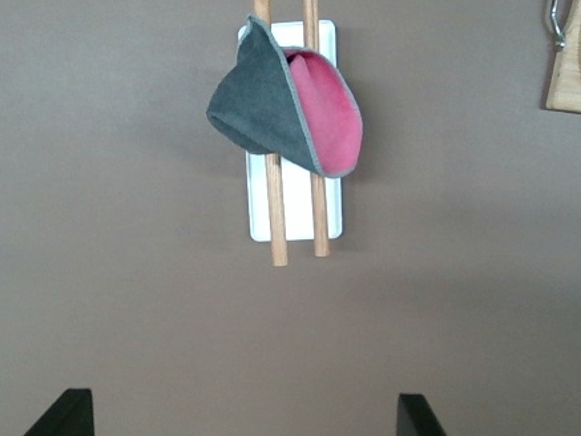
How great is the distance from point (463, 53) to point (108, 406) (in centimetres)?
59.9

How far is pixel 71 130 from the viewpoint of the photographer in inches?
23.38

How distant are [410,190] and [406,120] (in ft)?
0.261

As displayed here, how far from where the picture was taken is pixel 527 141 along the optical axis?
1.907ft

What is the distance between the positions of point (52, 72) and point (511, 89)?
0.516 m

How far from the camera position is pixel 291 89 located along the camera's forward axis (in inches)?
15.81

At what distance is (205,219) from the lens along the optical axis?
60.5 cm

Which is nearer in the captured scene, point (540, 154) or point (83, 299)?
point (540, 154)

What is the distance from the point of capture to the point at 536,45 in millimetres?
566

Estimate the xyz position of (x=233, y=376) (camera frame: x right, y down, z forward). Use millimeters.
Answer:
(-71, 197, 633)

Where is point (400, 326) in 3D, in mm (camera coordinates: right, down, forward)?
(132, 130, 617)

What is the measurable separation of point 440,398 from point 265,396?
0.707 ft

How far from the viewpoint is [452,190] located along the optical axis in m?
0.592

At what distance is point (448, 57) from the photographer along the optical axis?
570 mm

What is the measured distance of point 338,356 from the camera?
24.62 inches

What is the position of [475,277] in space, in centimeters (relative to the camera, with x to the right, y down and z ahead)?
(21.6, 6.9, 60.6)

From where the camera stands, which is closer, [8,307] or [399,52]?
[399,52]

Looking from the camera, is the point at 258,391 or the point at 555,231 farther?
the point at 258,391

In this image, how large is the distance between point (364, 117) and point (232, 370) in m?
0.342

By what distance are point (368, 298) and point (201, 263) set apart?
20.4cm

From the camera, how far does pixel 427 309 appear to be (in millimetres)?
613
